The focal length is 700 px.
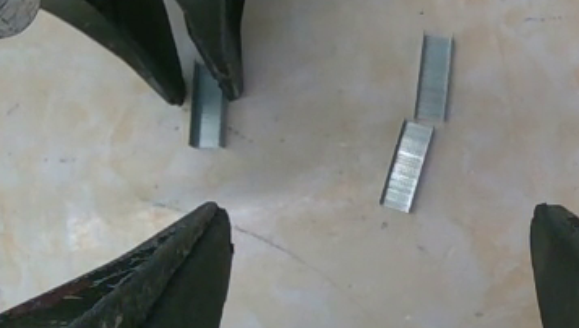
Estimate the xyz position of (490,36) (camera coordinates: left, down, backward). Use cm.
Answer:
(-8.4, -5.3, -28.3)

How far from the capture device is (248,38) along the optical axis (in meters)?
0.300

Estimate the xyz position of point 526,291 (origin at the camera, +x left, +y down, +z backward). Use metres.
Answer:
(-0.093, 0.050, -0.267)

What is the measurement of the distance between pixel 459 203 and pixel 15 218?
0.588 ft

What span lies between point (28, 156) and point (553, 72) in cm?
22.0

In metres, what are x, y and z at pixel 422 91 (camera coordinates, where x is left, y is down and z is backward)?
(-0.055, -0.030, -0.284)

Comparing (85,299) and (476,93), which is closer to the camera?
(85,299)

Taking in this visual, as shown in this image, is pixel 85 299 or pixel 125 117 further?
pixel 125 117

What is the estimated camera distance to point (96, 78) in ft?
1.011

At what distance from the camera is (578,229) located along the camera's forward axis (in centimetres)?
11.9

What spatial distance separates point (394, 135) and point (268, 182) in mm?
55

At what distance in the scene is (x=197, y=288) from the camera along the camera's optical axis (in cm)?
13.1

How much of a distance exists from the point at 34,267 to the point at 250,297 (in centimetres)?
8.7

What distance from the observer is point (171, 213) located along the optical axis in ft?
0.966

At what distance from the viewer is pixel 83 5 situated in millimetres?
216

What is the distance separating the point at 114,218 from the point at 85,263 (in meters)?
0.021

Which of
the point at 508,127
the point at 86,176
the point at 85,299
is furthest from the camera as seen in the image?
the point at 86,176

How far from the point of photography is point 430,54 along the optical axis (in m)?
0.285

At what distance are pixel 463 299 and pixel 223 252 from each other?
0.492ft

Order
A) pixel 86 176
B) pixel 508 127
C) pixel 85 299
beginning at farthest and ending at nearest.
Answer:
pixel 86 176
pixel 508 127
pixel 85 299

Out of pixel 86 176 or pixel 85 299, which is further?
pixel 86 176

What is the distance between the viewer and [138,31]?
243mm

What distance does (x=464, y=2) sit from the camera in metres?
0.287
